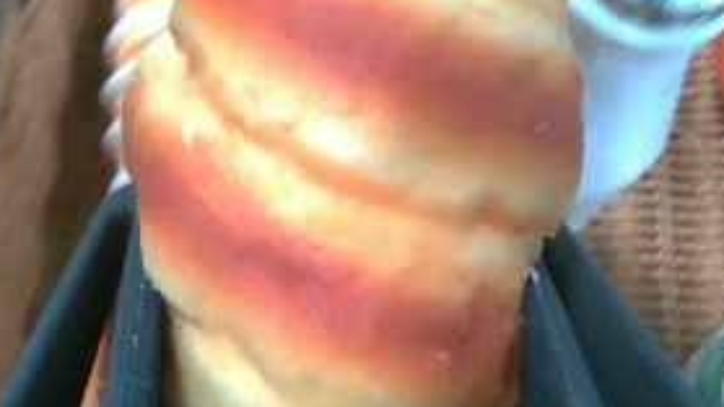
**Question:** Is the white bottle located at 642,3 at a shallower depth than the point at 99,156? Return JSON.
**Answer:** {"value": true}

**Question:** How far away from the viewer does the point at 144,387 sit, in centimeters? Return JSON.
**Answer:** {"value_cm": 8.5}

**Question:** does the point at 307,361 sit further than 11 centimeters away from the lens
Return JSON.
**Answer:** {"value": false}

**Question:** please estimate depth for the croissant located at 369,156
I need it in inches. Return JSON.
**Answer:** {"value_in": 3.4}

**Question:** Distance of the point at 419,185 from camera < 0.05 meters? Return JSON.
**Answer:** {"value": false}

